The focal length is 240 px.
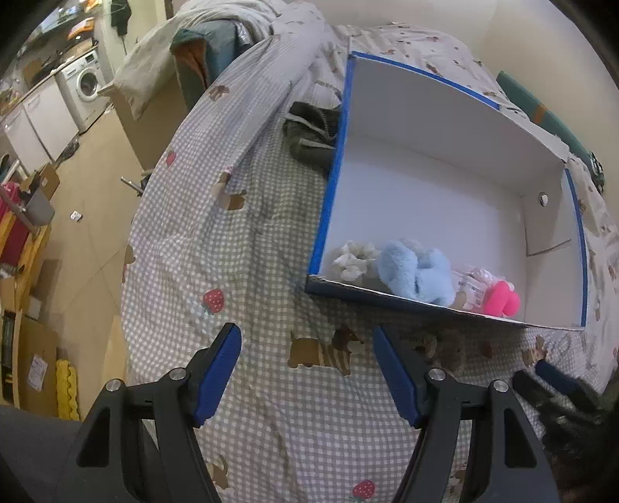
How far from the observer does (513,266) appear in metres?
0.257

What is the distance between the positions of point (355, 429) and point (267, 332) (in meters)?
0.119

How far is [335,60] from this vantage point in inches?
23.17

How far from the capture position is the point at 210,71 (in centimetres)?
32.3

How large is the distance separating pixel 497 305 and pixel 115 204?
4.547ft

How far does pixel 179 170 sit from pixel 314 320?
10.14 inches

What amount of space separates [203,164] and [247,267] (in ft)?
0.535

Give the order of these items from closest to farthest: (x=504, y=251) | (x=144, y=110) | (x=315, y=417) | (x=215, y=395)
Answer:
(x=215, y=395) → (x=315, y=417) → (x=504, y=251) → (x=144, y=110)

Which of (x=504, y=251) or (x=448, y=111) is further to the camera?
(x=504, y=251)

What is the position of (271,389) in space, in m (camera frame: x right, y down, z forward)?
(-0.033, 0.118, 0.180)

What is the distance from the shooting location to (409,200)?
276 mm

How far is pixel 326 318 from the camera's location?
0.741ft

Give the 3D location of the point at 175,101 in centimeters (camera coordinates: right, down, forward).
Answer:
(-36.6, -41.8, 48.7)

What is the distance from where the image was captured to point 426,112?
0.226 meters

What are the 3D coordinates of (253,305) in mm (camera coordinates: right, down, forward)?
(-53, 51, 218)

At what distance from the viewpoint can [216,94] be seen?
0.324m

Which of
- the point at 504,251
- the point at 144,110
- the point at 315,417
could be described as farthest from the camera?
the point at 144,110

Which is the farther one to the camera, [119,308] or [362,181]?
[119,308]

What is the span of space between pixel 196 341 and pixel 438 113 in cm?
36.6

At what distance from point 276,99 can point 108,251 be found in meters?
0.956

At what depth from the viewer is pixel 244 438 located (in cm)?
14.4

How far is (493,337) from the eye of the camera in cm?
22.7

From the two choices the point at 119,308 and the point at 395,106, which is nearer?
the point at 395,106
